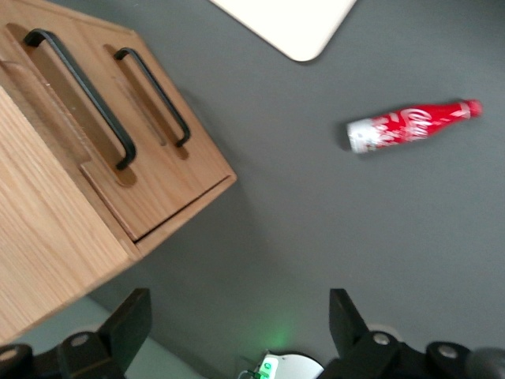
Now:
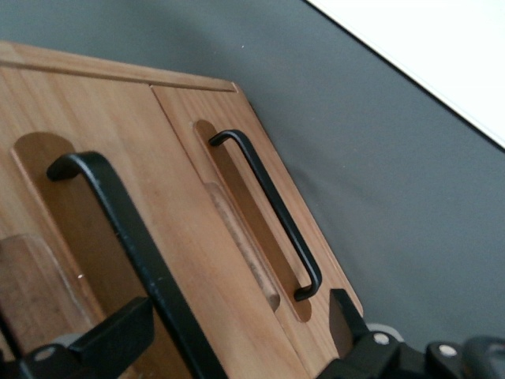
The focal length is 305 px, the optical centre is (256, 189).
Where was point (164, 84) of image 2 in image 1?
[80, 20]
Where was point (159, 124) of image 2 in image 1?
[80, 39]
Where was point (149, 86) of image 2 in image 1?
[70, 19]
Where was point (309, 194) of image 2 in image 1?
[193, 104]
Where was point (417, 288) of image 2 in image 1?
[265, 155]
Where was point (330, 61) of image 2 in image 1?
[193, 12]
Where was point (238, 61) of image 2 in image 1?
[134, 15]
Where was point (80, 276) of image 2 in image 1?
[48, 85]
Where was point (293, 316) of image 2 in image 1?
[175, 154]
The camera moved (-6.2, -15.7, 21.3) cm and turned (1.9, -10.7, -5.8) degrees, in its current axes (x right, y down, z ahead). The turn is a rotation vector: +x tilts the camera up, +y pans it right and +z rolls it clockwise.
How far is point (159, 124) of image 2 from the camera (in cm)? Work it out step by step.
In image 1: (80, 39)
Lens distortion: small
Corrected for the turn = (80, 39) rotated by (-1.9, 10.7, 5.8) degrees = (165, 50)
Parallax in y = 50 - 124 = -74 px
Pixels from centre = 50 - 189 = -139 px
Depth = (focal length * move down - pixels from centre * move ahead) / parallax = (305 * (-15.7) - (-139) * 21.3) / (-74) = (-4788.5 - (-2960.7)) / (-74) = -1827.8 / (-74) = 24.7 cm
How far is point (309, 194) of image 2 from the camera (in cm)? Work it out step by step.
In image 1: (193, 104)
Lens distortion: small
Corrected for the turn = (193, 104) rotated by (-1.9, 10.7, 5.8) degrees = (259, 113)
Parallax in y = 113 - 194 = -81 px
Pixels from centre = 113 - 189 = -76 px
Depth = (focal length * move down - pixels from centre * move ahead) / parallax = (305 * (-15.7) - (-76) * 21.3) / (-81) = (-4788.5 - (-1618.8)) / (-81) = -3169.7 / (-81) = 39.1 cm
